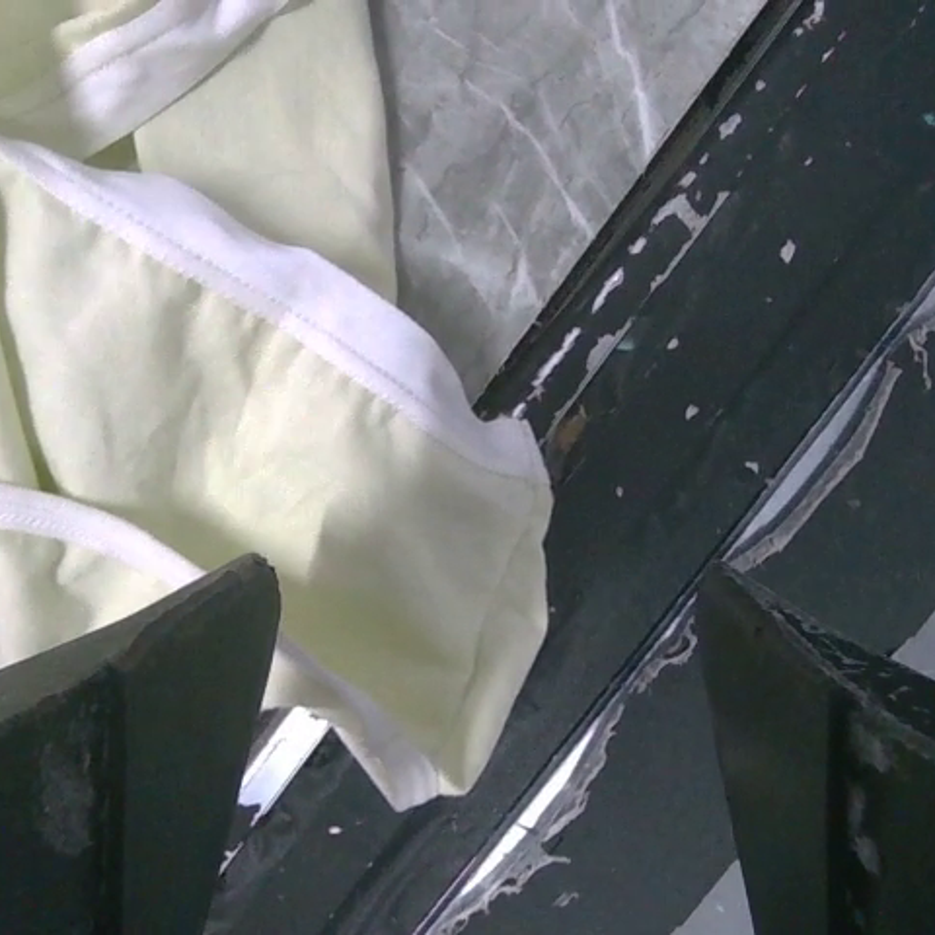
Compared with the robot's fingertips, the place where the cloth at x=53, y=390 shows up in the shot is higher.
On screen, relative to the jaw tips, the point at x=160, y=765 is lower.
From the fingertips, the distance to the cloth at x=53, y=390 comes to 0.083 m.
